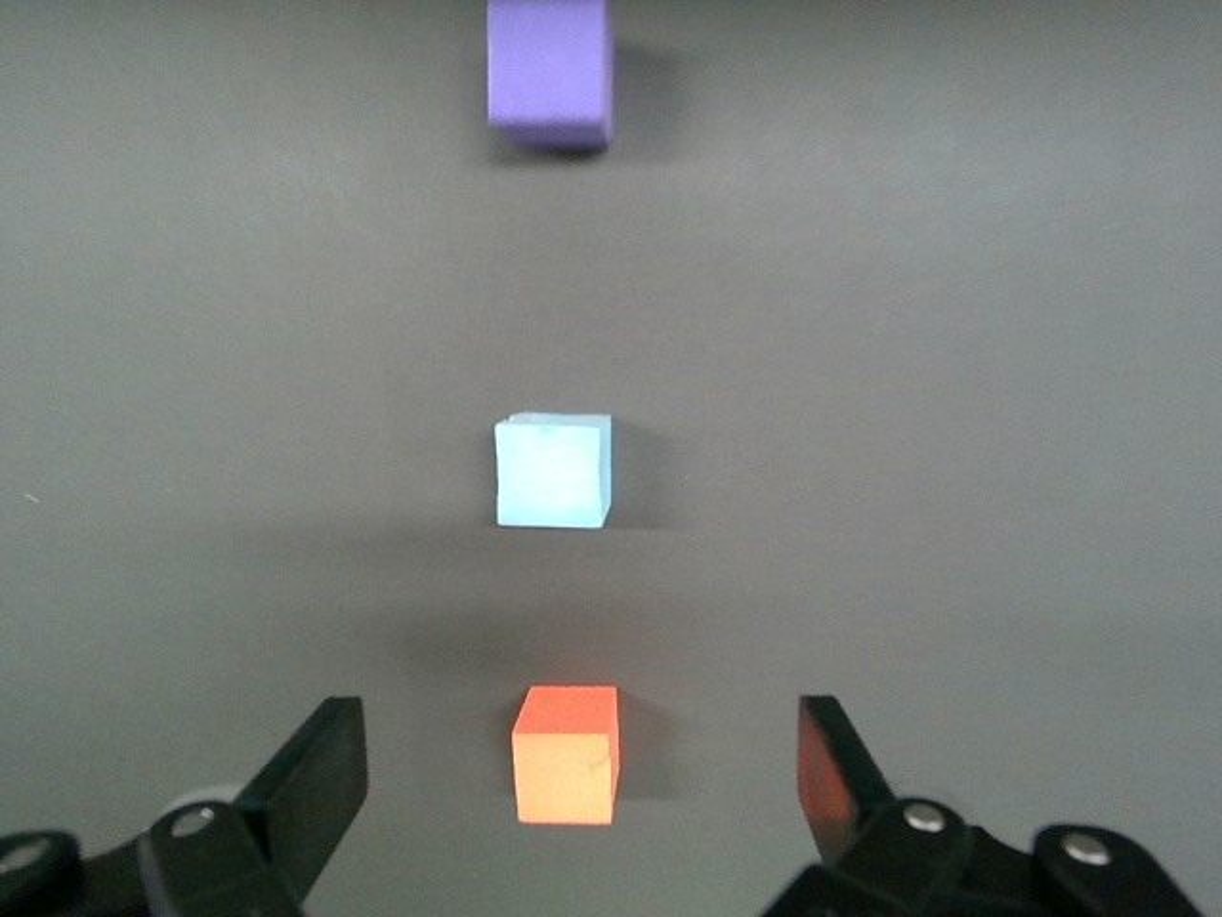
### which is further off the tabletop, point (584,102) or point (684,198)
Point (584,102).

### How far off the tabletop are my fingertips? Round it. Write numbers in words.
Thirty-two centimetres.

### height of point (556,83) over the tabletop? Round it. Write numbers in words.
Six centimetres.

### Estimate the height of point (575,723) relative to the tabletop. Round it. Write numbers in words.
Four centimetres.

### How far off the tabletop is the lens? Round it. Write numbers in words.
Forty-seven centimetres.

